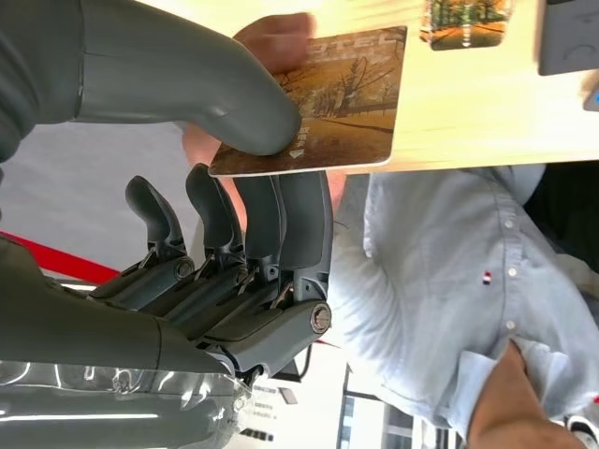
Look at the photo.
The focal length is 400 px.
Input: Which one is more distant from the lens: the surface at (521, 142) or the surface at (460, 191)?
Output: the surface at (460, 191)
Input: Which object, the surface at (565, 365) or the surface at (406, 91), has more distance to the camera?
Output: the surface at (565, 365)
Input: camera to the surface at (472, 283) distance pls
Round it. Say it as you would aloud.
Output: fifty-one centimetres
